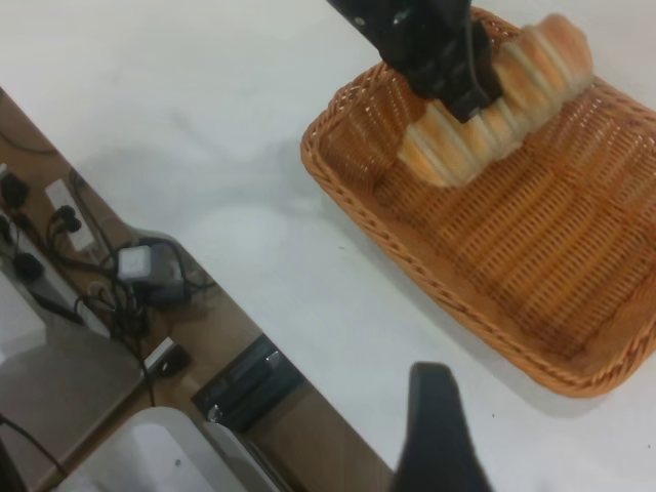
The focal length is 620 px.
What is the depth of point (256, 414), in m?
1.30
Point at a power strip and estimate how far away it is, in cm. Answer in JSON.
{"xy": [80, 236], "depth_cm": 162.2}
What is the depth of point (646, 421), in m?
0.45
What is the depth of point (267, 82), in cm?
62.3
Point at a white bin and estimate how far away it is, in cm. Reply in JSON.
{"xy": [165, 451], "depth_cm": 81.4}
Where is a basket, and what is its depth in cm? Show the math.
Position in the image: (441, 288)
Edges: (432, 297), (608, 84)
Apparent size = √((608 − 432)² + (297 − 84)²) = 276 px
Real size ≈ 20.6 cm
Depth = focal length × real size ÷ apparent size = 620 × 20.6 ÷ 276 = 46.3 cm
